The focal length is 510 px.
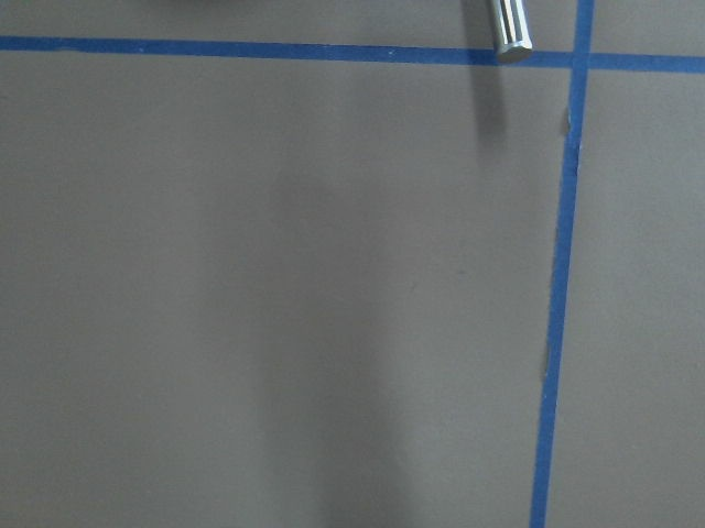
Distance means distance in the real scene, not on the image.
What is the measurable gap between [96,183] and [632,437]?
0.395 metres

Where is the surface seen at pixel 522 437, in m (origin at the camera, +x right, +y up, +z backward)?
(0.111, -0.116, -0.336)

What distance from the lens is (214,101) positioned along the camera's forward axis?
1.104 feet

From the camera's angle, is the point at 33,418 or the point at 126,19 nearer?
the point at 126,19

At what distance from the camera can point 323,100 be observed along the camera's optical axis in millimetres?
330

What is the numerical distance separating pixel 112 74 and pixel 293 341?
0.218 metres

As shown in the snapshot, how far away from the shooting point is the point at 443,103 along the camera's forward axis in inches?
12.73

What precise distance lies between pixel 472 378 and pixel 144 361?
225 mm

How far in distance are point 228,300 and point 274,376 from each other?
6.1cm

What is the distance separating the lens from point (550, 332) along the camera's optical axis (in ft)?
1.079

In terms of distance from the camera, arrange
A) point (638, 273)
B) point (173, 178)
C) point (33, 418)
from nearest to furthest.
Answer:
point (638, 273) < point (173, 178) < point (33, 418)

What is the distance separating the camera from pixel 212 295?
348 millimetres

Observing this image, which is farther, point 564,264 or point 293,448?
point 293,448

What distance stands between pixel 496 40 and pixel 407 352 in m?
0.195

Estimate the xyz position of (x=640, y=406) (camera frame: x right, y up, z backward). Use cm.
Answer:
(18.4, -9.3, -32.7)

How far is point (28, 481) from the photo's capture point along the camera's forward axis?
372mm

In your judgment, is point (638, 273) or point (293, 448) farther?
point (293, 448)

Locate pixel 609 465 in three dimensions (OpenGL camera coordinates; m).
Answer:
(0.167, -0.133, -0.331)

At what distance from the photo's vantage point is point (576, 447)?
0.332 meters

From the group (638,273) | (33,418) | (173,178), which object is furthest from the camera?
(33,418)

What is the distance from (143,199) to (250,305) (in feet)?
0.337

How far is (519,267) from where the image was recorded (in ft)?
1.074

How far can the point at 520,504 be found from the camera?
1.112ft
